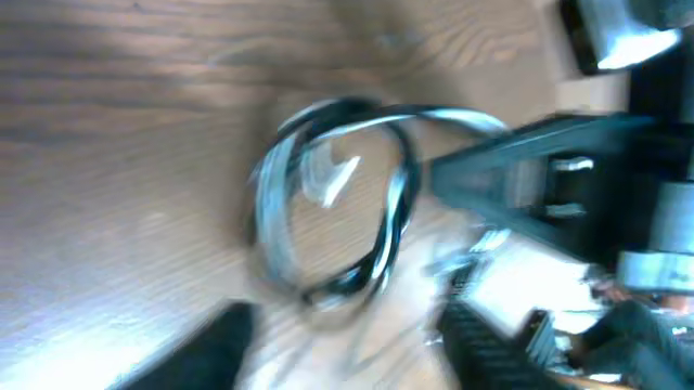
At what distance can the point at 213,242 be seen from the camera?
23.5 centimetres

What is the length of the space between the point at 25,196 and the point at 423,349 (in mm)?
344

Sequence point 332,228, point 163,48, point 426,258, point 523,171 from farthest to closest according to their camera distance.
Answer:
1. point 426,258
2. point 332,228
3. point 163,48
4. point 523,171

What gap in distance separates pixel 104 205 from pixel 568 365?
6.859 feet

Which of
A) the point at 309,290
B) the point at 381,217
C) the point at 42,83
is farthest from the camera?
the point at 381,217

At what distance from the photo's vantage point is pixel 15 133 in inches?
6.91

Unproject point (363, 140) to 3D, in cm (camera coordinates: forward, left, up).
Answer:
(34.2, -1.4, 5.3)

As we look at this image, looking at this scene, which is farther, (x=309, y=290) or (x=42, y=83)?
(x=309, y=290)

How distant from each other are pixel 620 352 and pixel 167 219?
1.835m

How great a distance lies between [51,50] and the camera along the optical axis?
0.189m

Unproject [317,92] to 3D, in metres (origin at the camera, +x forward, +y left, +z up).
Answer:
(0.310, 0.029, 0.091)

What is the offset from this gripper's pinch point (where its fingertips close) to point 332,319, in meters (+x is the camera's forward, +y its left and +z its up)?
(0.197, 0.013, -0.069)

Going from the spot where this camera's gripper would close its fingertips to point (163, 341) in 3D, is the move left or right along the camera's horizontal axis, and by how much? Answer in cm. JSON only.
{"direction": "left", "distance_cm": 11.0}

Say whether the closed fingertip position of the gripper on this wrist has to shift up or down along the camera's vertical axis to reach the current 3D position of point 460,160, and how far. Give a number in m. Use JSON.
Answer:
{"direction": "up", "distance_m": 0.050}

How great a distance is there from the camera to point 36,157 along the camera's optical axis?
18.0 centimetres

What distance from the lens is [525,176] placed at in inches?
6.36

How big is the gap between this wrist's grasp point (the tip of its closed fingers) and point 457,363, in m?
0.030

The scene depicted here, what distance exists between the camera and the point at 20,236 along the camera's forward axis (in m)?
0.172

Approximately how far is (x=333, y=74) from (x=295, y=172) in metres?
0.107

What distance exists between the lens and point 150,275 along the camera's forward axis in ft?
0.681

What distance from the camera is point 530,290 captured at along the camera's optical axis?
55.0 centimetres

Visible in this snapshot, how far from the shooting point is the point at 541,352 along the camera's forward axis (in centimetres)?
50.4

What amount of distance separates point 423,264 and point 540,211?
0.227 m

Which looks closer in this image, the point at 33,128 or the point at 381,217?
the point at 33,128

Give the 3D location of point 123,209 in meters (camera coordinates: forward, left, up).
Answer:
(0.202, 0.131, -0.008)

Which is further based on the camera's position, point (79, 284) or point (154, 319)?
point (154, 319)

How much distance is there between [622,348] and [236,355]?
1875mm
